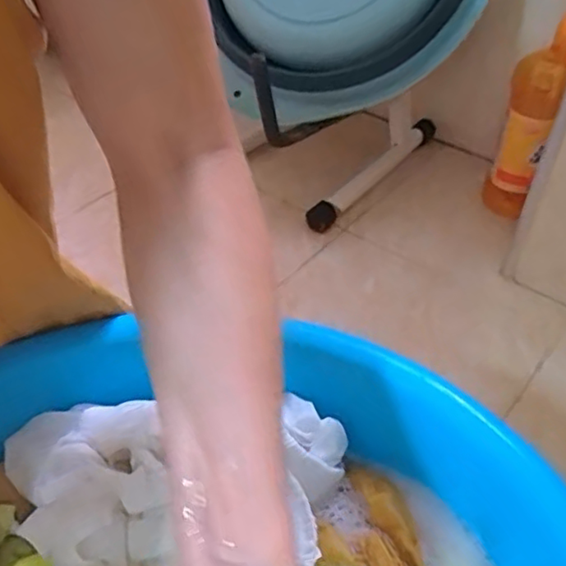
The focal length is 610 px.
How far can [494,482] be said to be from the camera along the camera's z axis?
1.194 feet

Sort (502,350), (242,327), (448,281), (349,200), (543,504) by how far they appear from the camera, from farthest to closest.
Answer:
(349,200) → (448,281) → (502,350) → (543,504) → (242,327)

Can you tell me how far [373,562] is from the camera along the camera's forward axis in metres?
0.373

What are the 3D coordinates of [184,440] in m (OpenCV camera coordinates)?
(-0.045, 0.073, 0.273)

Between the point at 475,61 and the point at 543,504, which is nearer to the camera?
the point at 543,504

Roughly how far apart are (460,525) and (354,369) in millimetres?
130

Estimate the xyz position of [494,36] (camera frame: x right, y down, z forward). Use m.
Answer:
(0.279, -0.320, 0.826)

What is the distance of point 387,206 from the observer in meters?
0.851

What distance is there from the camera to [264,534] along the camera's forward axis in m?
0.248

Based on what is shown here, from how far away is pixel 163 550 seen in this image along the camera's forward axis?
0.346 m

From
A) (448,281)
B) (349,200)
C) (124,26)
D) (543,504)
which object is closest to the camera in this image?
(124,26)

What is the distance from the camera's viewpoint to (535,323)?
2.189ft

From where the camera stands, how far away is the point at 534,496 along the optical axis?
0.343 metres

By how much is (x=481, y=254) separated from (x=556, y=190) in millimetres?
145

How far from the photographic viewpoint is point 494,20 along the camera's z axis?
2.687 ft

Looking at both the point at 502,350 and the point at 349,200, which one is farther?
the point at 349,200

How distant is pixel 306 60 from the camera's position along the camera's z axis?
72.2cm

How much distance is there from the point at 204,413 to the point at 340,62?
539 mm

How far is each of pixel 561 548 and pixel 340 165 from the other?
2.981 feet

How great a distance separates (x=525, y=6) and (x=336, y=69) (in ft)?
0.886

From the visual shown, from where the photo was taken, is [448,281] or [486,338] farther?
[448,281]

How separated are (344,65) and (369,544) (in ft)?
1.719

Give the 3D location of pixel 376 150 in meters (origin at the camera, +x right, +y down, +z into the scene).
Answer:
(0.170, -0.232, 1.112)
